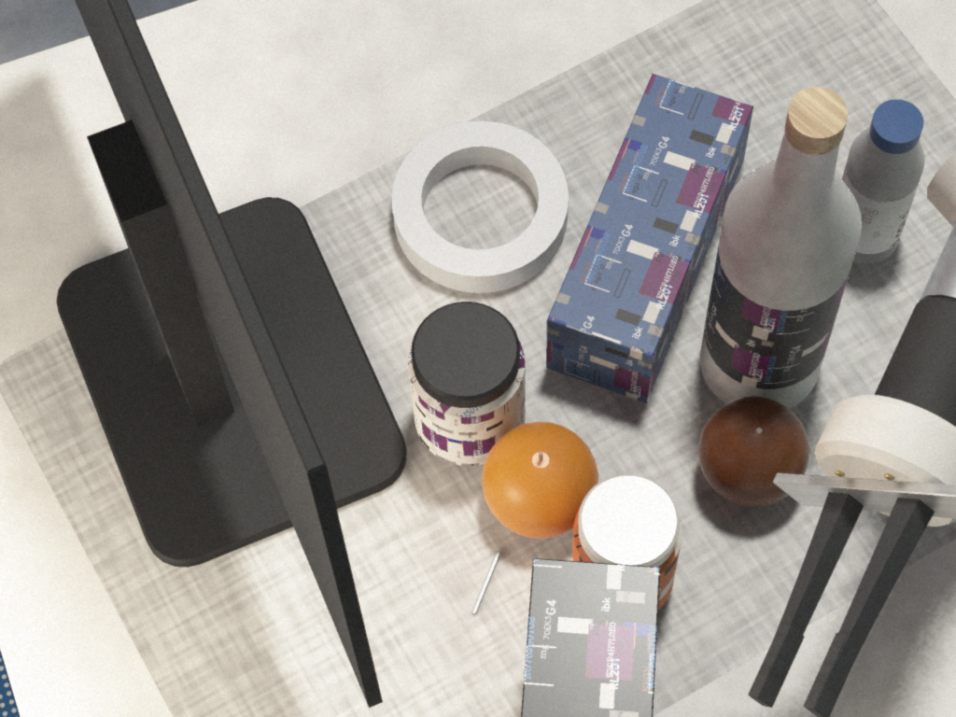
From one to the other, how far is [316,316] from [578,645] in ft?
1.139

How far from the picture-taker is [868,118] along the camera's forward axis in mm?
1418

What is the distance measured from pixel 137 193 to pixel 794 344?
396mm

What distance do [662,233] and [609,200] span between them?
0.040 metres

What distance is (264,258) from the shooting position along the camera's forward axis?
4.505 feet

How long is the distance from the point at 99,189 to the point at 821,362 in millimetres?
486

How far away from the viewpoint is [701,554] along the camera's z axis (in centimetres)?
129.4

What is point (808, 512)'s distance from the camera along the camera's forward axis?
1.303 metres

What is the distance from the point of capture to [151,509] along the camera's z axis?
1.303m

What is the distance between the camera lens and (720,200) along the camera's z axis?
4.399ft

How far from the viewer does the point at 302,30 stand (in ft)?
4.780

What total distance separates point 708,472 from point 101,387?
38.3 centimetres

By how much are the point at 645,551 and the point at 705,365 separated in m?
0.179

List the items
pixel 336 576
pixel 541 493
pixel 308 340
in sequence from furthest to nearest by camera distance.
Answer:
pixel 308 340
pixel 541 493
pixel 336 576

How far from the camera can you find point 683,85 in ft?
4.423

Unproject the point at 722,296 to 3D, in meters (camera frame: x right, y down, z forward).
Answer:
(0.141, -0.036, 1.228)

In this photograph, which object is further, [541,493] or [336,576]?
[541,493]

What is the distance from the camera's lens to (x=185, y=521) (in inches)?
51.16

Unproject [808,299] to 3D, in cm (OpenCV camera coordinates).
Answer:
(18.4, -3.3, 118.3)

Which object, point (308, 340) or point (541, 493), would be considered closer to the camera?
point (541, 493)

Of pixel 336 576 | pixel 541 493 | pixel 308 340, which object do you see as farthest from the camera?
pixel 308 340

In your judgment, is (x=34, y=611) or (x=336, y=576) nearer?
(x=336, y=576)

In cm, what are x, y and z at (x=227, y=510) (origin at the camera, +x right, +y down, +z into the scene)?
(-15.3, 9.3, 130.2)
